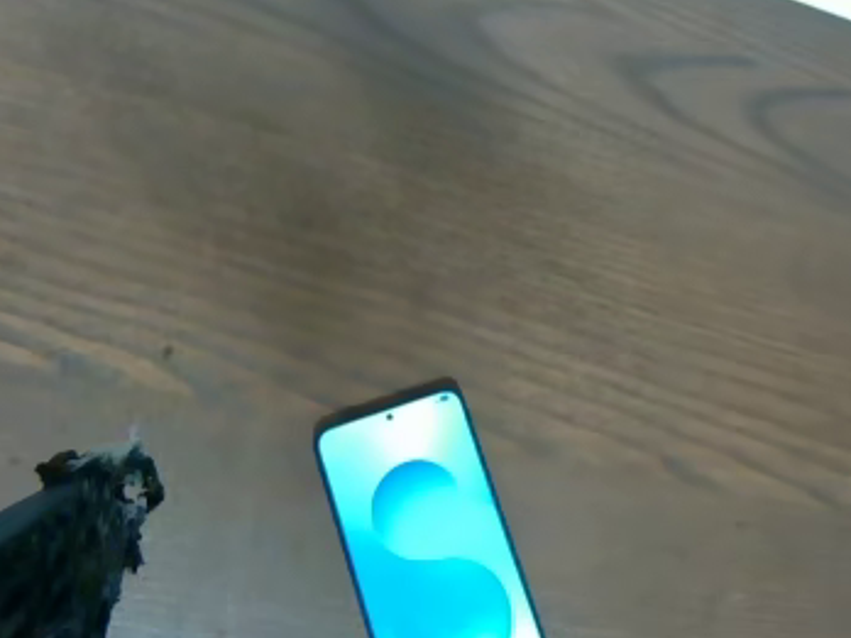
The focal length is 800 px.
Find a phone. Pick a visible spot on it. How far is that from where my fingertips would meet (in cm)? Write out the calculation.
Where the fingertips would meet: pixel (499, 528), depth ≈ 9.5 cm
Phone: pixel (448, 614), depth ≈ 36.2 cm
Ahead = object depth − fingertip depth = 36.2 − 9.5 = 26.7 cm
Right of the fingertips ≈ -2.6 cm
Down from the fingertips ≈ 13.5 cm
Straight-line distance = √(ahead² + right² + down²) = √(26.7² + (-2.6)² + 13.5²) = 30.0 cm
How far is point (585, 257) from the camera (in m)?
0.457
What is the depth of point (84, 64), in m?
0.406
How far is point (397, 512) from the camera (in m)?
0.371
